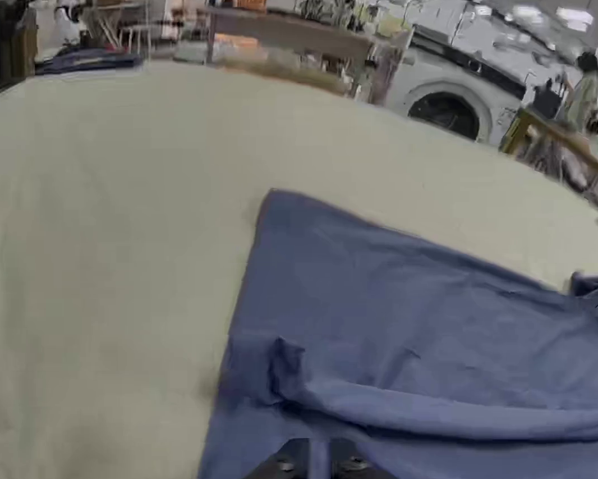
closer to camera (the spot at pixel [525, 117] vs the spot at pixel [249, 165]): the spot at pixel [249, 165]
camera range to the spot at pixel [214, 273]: 0.24m
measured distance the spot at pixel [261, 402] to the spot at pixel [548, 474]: 0.25m
